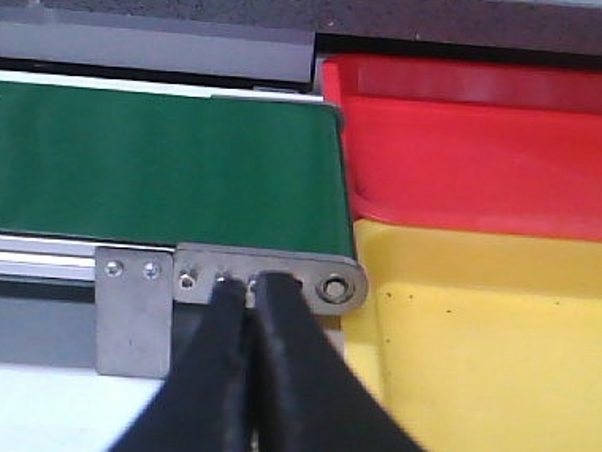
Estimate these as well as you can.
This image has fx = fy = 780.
(1) What's the distance to the yellow tray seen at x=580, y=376 from the camera position? (in cm)
Solution: 36.3
(2) sideways + vertical offset from gripper axis to the yellow tray
(in cm) Count right and up as positive.
Solution: [+14.8, -16.5]
